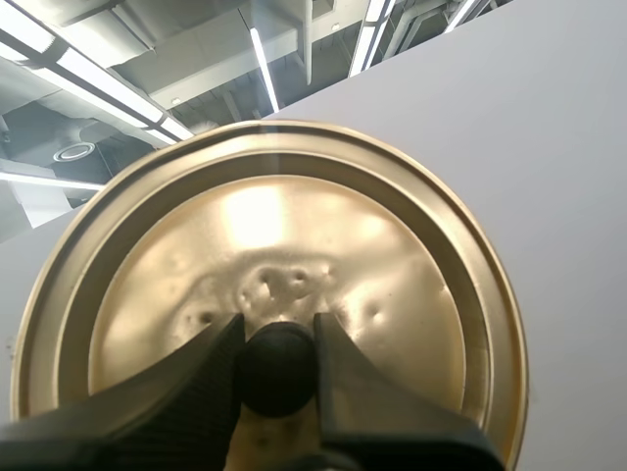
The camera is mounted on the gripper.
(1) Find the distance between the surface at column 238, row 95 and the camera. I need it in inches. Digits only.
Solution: 110.1
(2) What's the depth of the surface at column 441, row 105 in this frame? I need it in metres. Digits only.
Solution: 0.435
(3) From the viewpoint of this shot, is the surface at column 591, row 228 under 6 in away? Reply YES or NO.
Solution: NO
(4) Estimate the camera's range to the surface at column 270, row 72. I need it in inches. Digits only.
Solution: 105.7
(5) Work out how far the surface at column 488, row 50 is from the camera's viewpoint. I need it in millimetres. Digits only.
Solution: 446
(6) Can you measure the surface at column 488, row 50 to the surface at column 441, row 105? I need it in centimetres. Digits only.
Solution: 9.3
